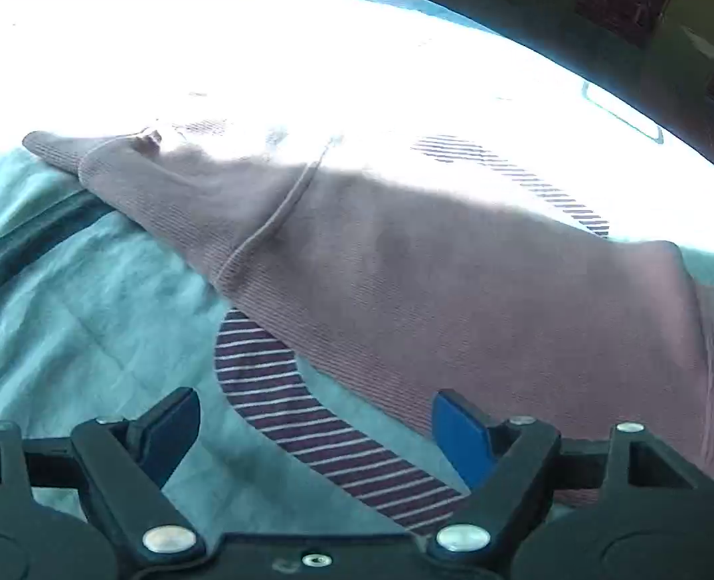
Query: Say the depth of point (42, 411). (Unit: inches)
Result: 5.8 in
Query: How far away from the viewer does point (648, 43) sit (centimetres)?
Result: 187.1 cm
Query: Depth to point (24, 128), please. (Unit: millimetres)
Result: 232 mm
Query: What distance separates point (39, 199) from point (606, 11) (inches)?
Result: 99.0 in
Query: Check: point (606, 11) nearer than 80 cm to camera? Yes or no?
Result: no
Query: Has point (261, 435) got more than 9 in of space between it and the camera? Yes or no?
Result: no
